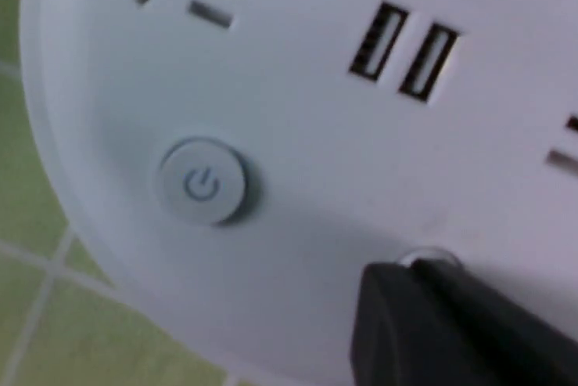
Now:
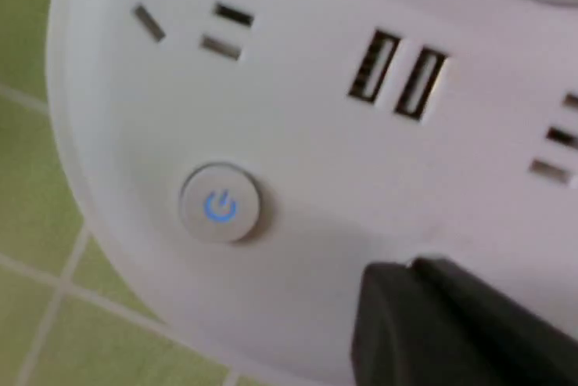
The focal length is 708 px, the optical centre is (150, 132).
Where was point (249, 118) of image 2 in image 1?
[241, 95]
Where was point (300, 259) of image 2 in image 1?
[294, 249]
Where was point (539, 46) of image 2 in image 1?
[561, 20]
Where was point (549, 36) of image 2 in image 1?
[573, 9]
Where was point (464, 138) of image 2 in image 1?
[476, 120]
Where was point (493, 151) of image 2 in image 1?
[507, 135]
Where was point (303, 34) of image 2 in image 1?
[302, 4]
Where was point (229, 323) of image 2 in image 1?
[217, 316]
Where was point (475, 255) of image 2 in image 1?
[484, 248]
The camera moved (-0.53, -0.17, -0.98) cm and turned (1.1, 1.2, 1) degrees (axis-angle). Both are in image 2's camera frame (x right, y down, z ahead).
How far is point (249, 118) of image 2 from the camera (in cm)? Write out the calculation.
Same point in image 1: (241, 95)
Lens distortion: small
With the camera's turn undone = (241, 95) rotated by (-1.1, -1.2, -1) degrees = (225, 107)
Parallax in x = 225 - 249 = -24 px
Pixels from centre = 225 - 150 = 75 px
Depth = (focal length * move right - pixels from centre * move ahead) / parallax = (708 * (-0.53) - 75 * (-0.98)) / (-24) = (-375.24 - (-73.5)) / (-24) = -301.74 / (-24) = 12.6 cm
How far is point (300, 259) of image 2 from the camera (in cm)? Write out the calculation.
Same point in image 1: (294, 249)
Lens distortion: small
With the camera's turn undone = (294, 249) rotated by (-1.1, -1.2, -1) degrees = (281, 260)
Parallax in x = 281 - 300 = -19 px
Pixels from centre = 281 - 150 = 131 px
Depth = (focal length * move right - pixels from centre * move ahead) / parallax = (708 * (-0.53) - 131 * (-0.98)) / (-19) = (-375.24 - (-128.38)) / (-19) = -246.86 / (-19) = 13.0 cm
